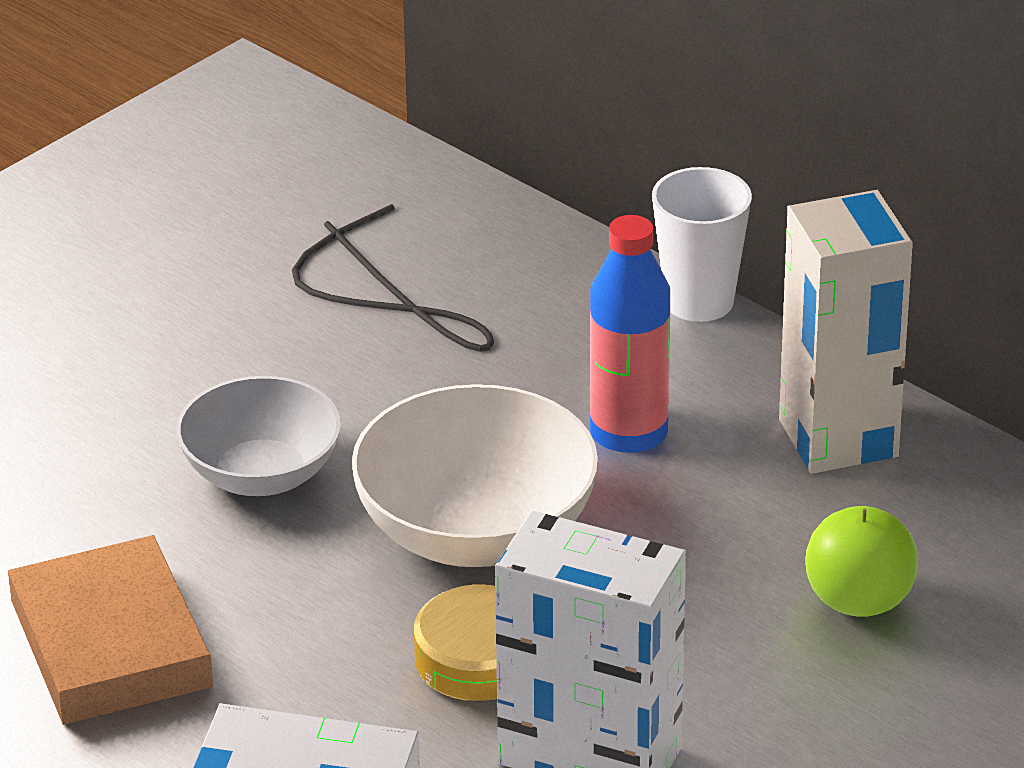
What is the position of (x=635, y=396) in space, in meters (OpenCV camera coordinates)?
(0.087, 0.009, 2.690)

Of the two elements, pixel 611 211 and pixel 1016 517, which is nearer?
pixel 1016 517

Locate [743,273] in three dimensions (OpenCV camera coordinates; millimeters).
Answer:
(191, -91, 3171)

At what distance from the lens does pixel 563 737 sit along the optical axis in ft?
7.965

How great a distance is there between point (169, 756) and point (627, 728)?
0.304m

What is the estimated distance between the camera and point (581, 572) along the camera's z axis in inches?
92.84

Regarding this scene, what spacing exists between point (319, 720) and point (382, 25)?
2463mm

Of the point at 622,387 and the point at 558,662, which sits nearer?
the point at 558,662

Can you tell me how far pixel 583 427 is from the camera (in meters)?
2.648

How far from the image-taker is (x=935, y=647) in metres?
2.552

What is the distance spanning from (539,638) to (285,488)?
337mm

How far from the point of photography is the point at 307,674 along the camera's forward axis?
2537 mm

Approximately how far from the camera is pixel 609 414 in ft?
8.874

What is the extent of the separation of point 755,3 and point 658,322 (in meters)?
0.442

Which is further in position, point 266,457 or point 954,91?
point 954,91

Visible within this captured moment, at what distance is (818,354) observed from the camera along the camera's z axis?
2635 mm

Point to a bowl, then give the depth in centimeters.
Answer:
(471, 469), 269.2 centimeters

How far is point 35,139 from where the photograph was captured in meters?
4.570
